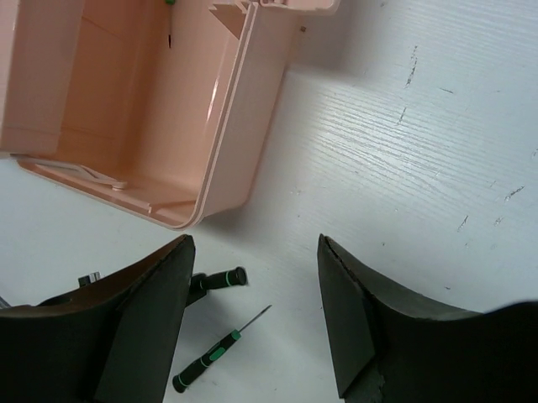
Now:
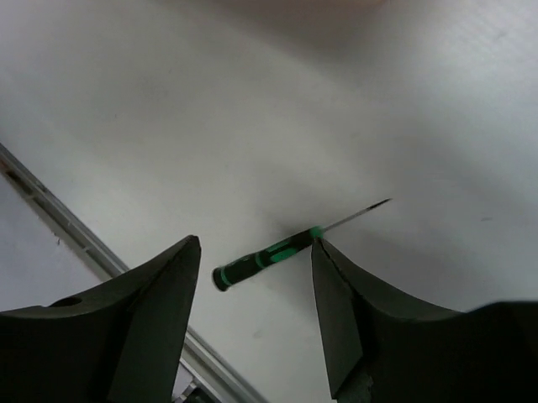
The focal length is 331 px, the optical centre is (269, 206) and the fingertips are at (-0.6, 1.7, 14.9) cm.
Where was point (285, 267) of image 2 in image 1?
[220, 363]
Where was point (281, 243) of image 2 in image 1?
[215, 345]
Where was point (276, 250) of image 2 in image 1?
[212, 351]
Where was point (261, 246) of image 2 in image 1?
[202, 352]
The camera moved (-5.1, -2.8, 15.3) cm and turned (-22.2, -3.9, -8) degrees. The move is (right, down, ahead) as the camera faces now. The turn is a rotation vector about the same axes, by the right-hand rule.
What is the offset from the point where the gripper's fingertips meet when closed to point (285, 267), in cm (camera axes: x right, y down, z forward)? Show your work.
In image 1: (220, 363)
Lens distortion: small
Without the rotation = (220, 363) rotated by (22.2, 3.9, 8) degrees = (236, 218)
Disparity in x = 236 - 285 = -49 px
Pixels from centre = 236 - 269 = -33 px
Depth = (focal length × move right - pixels from centre × move ahead) / disparity = (331 × (-5.1) - (-33) × 15.3) / (-49) = (-1688.1 - (-504.9)) / (-49) = -1183.2 / (-49) = 24.1 cm
Right of the camera = (x - centre x) × depth / focal length = (285 - 269) × 24.1 / 331 = 1.2 cm
Down from the camera = (y - centre y) × depth / focal length = (267 - 206) × 24.1 / 331 = 4.4 cm
Offset = (right, down, depth) - fingertips = (1.2, 4.4, 24.1) - (-0.6, 1.7, 14.9) = (1.8, 2.7, 9.2) cm
Is that point where the fingertips would close? no
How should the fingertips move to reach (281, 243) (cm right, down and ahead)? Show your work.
In image 1: (215, 345)
Lens distortion: small
Without the rotation = (215, 345) rotated by (22.2, 3.9, 8) degrees = (233, 203)
Disparity in x = 233 - 281 = -48 px
Pixels from centre = 233 - 269 = -36 px
Depth = (focal length × move right - pixels from centre × move ahead) / disparity = (331 × (-5.1) - (-36) × 15.3) / (-48) = (-1688.1 - (-550.8)) / (-48) = -1137.3 / (-48) = 23.7 cm
Right of the camera = (x - centre x) × depth / focal length = (281 - 269) × 23.7 / 331 = 0.9 cm
Down from the camera = (y - centre y) × depth / focal length = (243 - 206) × 23.7 / 331 = 2.6 cm
Offset = (right, down, depth) - fingertips = (0.9, 2.6, 23.7) - (-0.6, 1.7, 14.9) = (1.5, 0.9, 8.8) cm
Is that point where the fingertips would close? no
